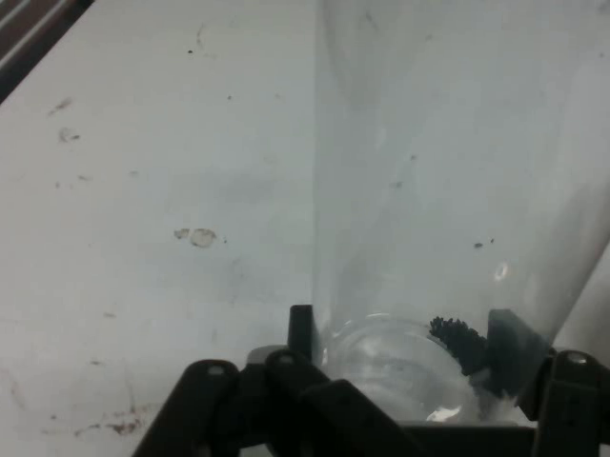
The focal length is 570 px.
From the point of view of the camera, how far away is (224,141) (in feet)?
1.09

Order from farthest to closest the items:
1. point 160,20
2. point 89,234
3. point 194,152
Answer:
point 160,20, point 194,152, point 89,234

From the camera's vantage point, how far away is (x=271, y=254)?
0.26 meters

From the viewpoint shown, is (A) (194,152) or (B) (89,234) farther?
(A) (194,152)

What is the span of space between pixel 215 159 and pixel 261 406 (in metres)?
0.21

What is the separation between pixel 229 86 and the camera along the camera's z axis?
379 mm

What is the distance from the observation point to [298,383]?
0.12m

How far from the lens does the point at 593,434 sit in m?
0.10

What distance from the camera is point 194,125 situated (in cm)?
34.5

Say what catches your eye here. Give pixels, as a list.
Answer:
- jar (448, 189)

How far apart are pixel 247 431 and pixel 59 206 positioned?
0.21 metres

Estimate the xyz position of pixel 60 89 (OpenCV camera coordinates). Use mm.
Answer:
(-160, -91, 381)

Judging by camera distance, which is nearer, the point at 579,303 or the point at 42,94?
the point at 579,303

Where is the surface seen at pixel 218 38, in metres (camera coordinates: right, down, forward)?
(-0.065, -0.142, 0.433)

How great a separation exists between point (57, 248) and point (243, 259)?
8.8 centimetres

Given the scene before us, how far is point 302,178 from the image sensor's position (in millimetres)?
304

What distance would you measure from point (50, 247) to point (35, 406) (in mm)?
85

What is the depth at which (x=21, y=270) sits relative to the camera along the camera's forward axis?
0.853ft
